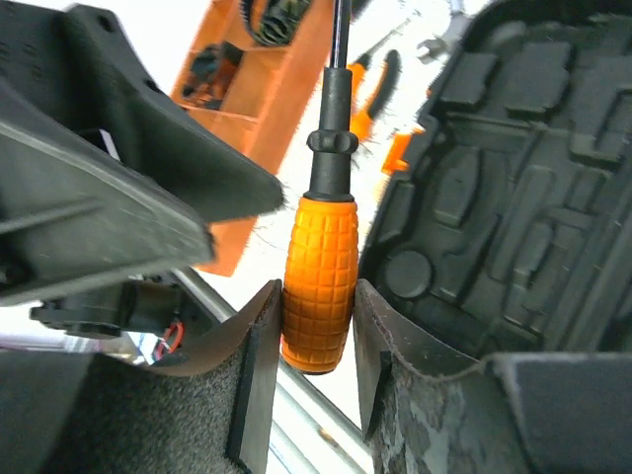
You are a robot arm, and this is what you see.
- shallower of the surface at (569,310) and the screwdriver seen at (318,247): the screwdriver seen at (318,247)
- est. distance the screwdriver seen at (318,247) to the surface at (389,339): 4.8 centimeters
- the surface at (79,53)/the surface at (472,153) farther from lens: the surface at (472,153)
